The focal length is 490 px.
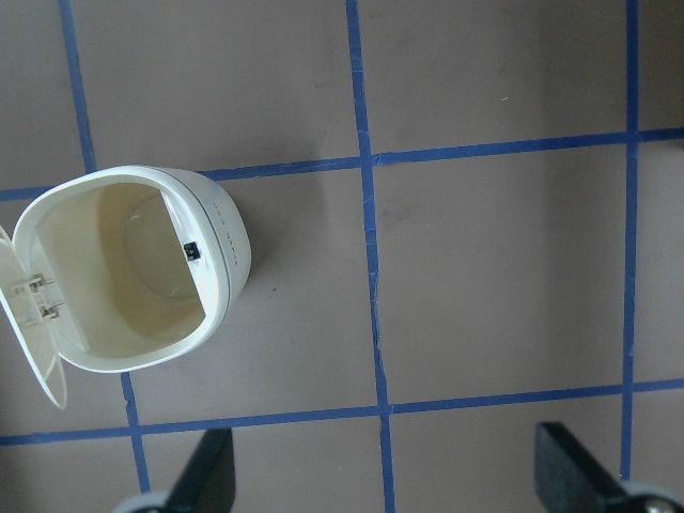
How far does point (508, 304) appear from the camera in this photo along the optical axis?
0.47 meters

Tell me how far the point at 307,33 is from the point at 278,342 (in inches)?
10.96

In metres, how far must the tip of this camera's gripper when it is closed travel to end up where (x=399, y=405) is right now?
0.34

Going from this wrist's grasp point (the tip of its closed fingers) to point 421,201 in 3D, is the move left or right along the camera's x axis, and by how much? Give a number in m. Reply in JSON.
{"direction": "right", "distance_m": 0.055}

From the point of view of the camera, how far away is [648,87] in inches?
16.92

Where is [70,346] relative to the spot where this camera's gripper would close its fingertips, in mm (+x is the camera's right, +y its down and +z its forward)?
(-194, 2, 165)

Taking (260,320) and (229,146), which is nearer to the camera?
(229,146)

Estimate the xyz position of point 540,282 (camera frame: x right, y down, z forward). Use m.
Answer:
(0.179, 0.028, 0.462)

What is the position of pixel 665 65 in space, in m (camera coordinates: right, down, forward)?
(0.275, -0.163, 0.426)

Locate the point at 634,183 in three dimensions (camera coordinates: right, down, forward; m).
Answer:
(0.258, -0.063, 0.445)

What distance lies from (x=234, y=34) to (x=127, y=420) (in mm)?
376

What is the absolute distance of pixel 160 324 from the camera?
16.50 inches

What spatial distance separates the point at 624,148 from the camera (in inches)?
17.31

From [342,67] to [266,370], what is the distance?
11.29 inches

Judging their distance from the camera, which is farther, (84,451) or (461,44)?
(84,451)

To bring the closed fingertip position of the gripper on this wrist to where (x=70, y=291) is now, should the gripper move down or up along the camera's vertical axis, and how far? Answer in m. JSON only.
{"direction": "up", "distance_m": 0.033}

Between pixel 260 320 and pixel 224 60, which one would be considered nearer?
pixel 224 60

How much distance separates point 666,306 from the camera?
1.532ft

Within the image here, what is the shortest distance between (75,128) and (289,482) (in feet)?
1.28

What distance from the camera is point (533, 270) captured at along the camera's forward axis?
1.509 ft

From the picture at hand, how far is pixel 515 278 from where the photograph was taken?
0.46 metres

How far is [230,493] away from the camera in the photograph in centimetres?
14.1

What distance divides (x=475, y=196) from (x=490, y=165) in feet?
0.10

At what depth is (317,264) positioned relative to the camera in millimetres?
457

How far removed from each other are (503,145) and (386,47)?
13.4 cm
